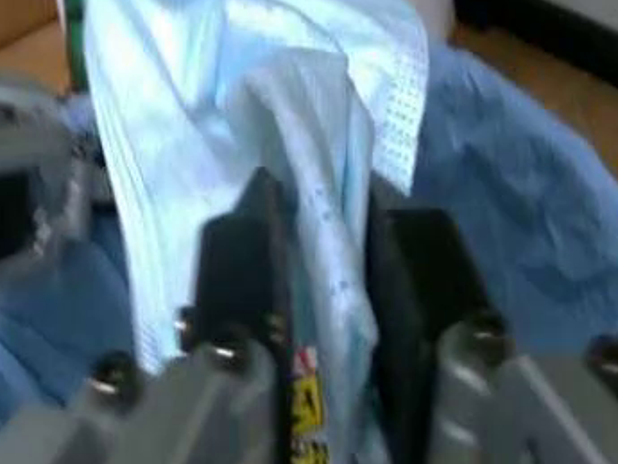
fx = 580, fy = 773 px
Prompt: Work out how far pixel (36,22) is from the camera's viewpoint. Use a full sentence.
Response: From the viewpoint of this photo, pixel (36,22) is 106.7 centimetres away.

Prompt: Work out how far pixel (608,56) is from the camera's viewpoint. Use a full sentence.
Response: From the viewpoint of this photo, pixel (608,56) is 88.2 centimetres away.

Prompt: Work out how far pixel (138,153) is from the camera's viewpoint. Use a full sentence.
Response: From the viewpoint of this photo, pixel (138,153) is 14.5 centimetres away.

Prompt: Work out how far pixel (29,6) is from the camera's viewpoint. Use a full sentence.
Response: From the viewpoint of this photo, pixel (29,6) is 104.6 centimetres away.

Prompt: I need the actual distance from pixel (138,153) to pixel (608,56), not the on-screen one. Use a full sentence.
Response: Taking depth into account, pixel (138,153) and pixel (608,56) are 89.8 centimetres apart.

